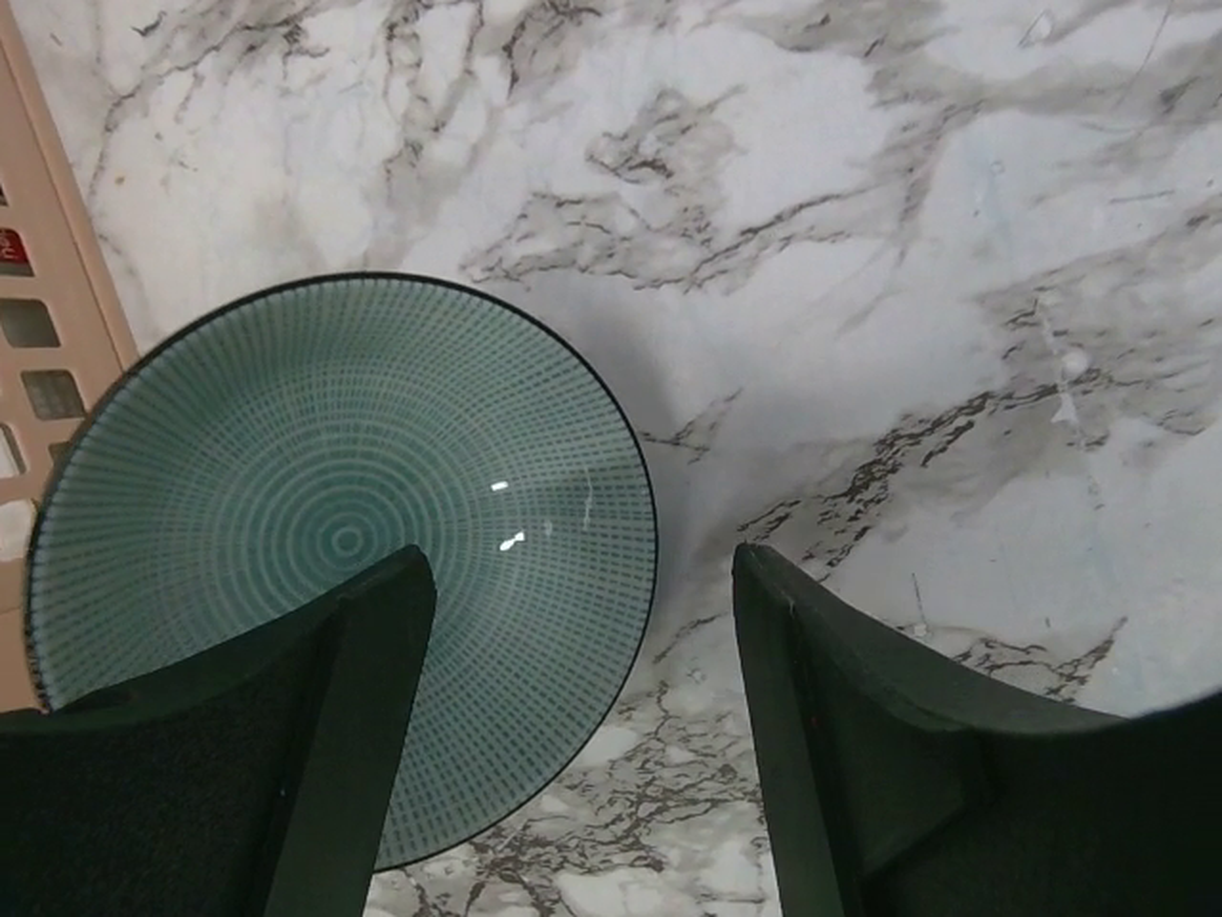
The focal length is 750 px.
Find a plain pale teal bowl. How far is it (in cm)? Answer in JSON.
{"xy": [337, 421], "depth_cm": 15.9}
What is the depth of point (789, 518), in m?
0.168
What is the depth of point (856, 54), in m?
0.147
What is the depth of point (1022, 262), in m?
0.144
